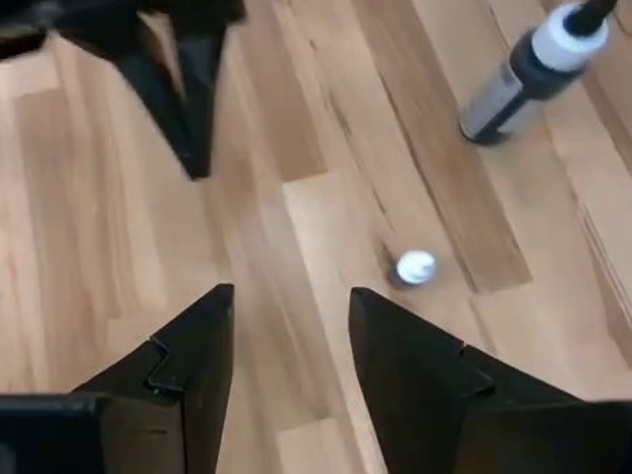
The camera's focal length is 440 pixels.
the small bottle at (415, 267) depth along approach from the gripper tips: 11.1 cm.
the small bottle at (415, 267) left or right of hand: Right.
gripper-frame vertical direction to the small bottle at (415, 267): Down.
